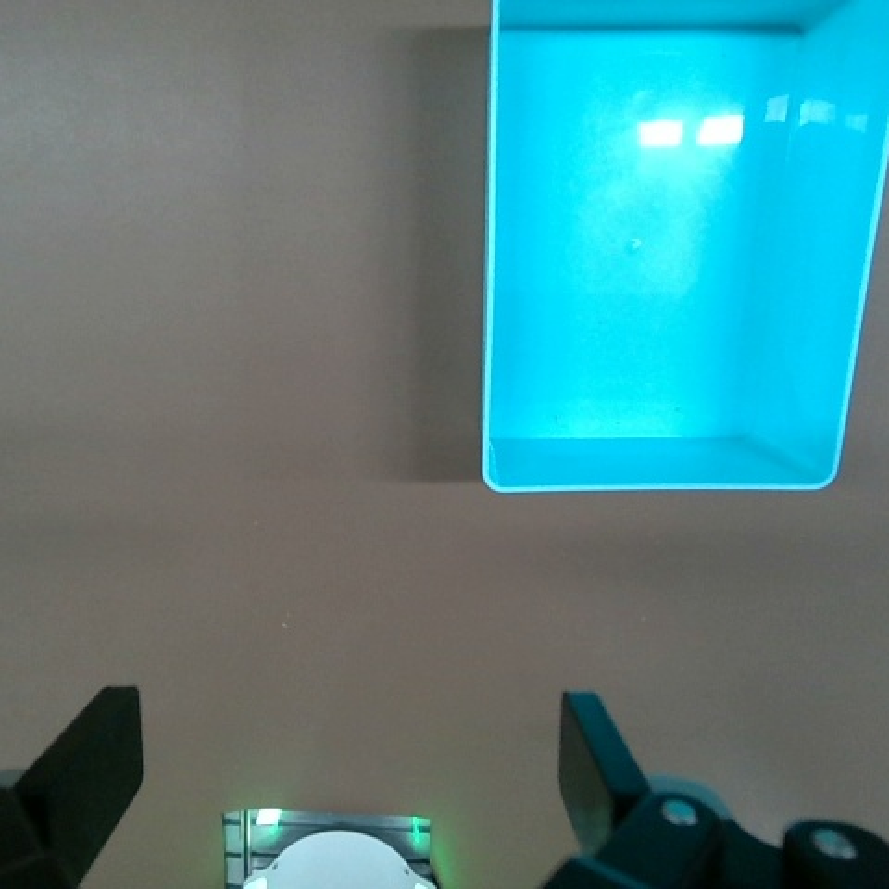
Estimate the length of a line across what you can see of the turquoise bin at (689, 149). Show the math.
Physical size ≈ 25.1 cm
Edge pixels: (487, 241), (872, 249)
Apparent size = √((872 − 487)² + (249 − 241)²) = 385 px
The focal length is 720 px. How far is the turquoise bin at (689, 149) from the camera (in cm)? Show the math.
Depth = focal length × physical size ÷ apparent size = 720 × 25.1 ÷ 385 = 46.9 cm
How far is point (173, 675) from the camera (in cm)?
63.3
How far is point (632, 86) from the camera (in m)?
0.509
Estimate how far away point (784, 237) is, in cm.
53.1
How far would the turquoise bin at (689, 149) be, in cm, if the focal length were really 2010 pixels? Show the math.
Depth = focal length × physical size ÷ apparent size = 2010 × 25.1 ÷ 385 = 131.0 cm
